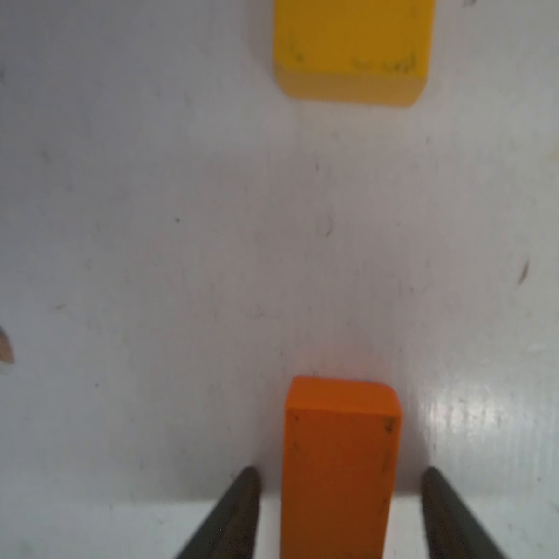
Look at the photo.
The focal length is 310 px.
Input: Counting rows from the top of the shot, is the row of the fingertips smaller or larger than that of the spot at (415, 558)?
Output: Smaller.
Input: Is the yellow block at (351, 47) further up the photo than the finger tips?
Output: Yes.
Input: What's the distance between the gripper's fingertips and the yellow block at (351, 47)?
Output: Approx. 10.1cm.
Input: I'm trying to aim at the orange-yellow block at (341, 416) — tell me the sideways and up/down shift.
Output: Right: 0.4cm / up: 3.4cm.
